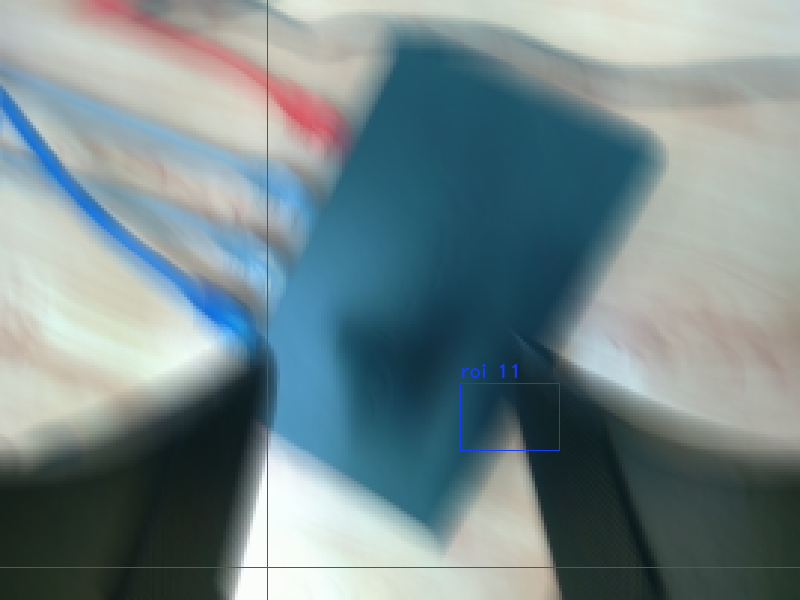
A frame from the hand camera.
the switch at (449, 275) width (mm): 96
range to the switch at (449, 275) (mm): 169
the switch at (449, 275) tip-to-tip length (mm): 154
